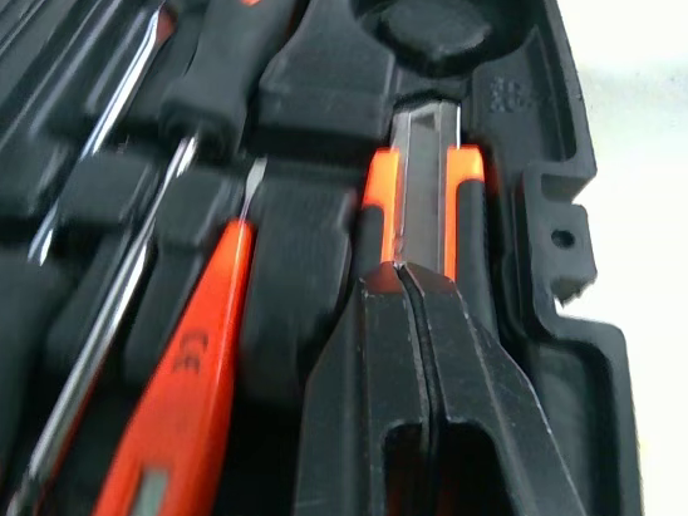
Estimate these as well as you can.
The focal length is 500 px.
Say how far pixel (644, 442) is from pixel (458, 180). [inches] 3 in.
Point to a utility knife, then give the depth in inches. (422, 192), 4 in
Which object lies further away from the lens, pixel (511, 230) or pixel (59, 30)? Pixel (59, 30).
